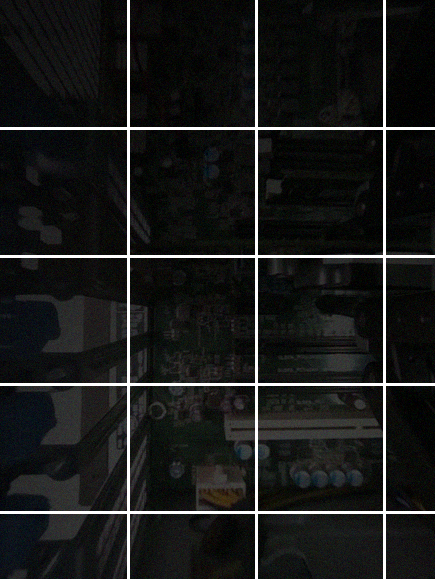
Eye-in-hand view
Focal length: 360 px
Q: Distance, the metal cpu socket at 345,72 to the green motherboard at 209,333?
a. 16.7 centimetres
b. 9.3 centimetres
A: a.
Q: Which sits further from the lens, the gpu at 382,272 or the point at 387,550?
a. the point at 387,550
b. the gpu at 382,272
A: a.
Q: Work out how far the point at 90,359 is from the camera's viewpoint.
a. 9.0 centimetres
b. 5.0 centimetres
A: a.
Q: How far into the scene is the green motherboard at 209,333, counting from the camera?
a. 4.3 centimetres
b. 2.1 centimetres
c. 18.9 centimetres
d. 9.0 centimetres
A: c.
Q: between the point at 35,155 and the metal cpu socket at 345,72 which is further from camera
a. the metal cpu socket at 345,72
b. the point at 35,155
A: a.
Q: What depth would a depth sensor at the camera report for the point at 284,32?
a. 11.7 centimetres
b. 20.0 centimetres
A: b.
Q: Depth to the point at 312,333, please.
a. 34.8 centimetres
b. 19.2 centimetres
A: b.
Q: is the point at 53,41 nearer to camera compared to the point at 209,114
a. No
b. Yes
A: b.
